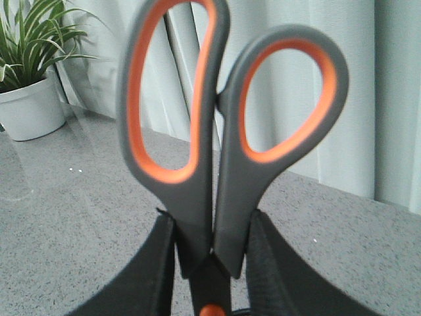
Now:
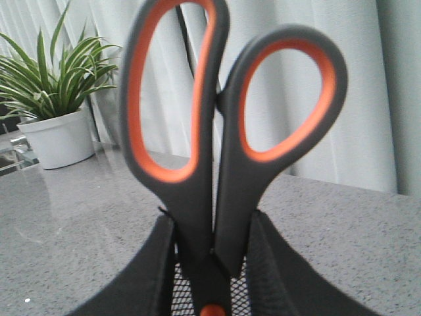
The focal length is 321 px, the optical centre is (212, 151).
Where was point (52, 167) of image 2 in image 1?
[23, 139]
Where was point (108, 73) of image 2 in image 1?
[75, 38]
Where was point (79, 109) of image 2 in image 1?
[45, 76]
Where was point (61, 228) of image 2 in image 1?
[51, 227]
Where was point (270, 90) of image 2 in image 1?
[259, 86]
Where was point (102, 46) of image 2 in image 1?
[66, 9]
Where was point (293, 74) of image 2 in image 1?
[283, 71]
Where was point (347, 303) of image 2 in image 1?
on the gripper
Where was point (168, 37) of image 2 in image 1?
hidden
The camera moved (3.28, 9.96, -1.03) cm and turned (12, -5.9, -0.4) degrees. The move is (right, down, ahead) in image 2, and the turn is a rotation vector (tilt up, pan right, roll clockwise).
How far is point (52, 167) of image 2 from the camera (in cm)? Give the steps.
Same point in image 1: (23, 139)
Lens distortion: small
Without the rotation = (23, 139) rotated by (-12, 5.9, 0.4) degrees = (63, 205)
Shift in y = 205 - 167 = 38 px
Pixels from centre = 205 - 151 = 54 px
Depth = (focal length · move down - pixels from centre · move ahead) / shift = (321 · 9.96 - 54 · (-1.03)) / 38 = (3197.16 - (-55.62)) / 38 = 3252.78 / 38 = 85.6 cm
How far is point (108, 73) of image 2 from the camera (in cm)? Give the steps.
Same point in image 1: (75, 38)
Lens distortion: small
Without the rotation = (75, 38) rotated by (-12, 5.9, 0.4) degrees = (119, 111)
Shift in y = 111 - 73 = 38 px
Pixels from centre = 111 - 151 = -40 px
Depth = (focal length · move down - pixels from centre · move ahead) / shift = (321 · 9.96 - (-40) · (-1.03)) / 38 = (3197.16 - 41.2) / 38 = 3155.96 / 38 = 83.1 cm
